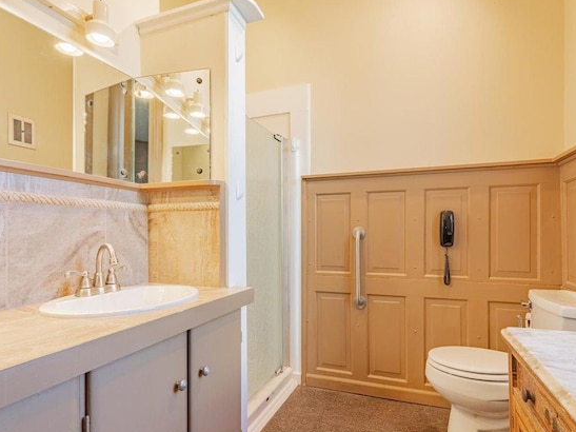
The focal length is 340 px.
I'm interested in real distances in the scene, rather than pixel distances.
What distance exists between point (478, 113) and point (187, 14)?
1.75m

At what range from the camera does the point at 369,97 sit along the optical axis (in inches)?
92.4

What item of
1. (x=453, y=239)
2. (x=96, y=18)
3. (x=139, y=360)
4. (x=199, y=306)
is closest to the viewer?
(x=139, y=360)

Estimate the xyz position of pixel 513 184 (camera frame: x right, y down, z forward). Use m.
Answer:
(1.32, -0.18, 2.02)

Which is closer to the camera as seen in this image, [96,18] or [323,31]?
[96,18]

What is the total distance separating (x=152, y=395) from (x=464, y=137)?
2.15m

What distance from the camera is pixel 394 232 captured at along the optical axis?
223 centimetres

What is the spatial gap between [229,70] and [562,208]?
1.92 metres

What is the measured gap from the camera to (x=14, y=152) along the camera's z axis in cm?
107

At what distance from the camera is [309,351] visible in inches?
94.1

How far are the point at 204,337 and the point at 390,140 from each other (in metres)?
1.76

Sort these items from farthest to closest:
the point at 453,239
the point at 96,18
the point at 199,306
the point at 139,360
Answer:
the point at 453,239, the point at 96,18, the point at 199,306, the point at 139,360

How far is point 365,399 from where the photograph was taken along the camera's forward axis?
220cm

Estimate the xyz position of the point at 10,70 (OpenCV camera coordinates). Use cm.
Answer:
(-88, -46, 107)

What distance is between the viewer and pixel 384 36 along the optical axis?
2318 millimetres

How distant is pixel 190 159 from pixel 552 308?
67.6 inches

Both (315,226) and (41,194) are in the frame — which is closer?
(41,194)

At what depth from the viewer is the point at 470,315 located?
2.09m

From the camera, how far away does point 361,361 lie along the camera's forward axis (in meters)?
2.28

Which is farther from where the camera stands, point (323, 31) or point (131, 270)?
point (323, 31)

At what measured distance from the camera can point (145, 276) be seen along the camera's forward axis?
1.56 meters

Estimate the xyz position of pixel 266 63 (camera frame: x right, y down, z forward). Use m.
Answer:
(-0.16, -1.15, 2.58)

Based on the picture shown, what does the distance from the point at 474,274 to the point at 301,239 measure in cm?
110
